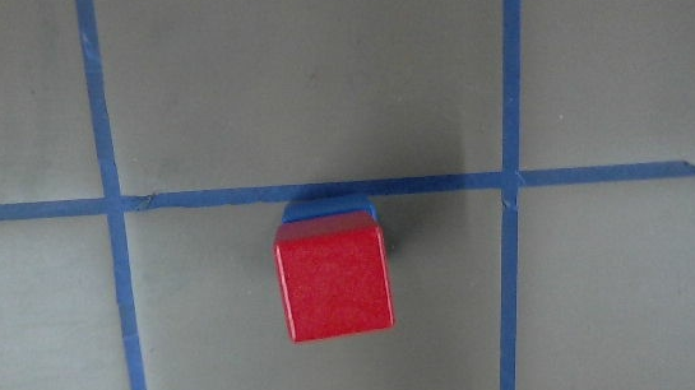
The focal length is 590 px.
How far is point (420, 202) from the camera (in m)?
0.354
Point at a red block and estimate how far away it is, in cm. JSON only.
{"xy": [332, 261], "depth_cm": 26.6}
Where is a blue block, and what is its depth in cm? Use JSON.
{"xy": [300, 210], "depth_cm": 32.2}
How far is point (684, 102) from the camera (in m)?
0.342
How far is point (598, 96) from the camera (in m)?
0.341
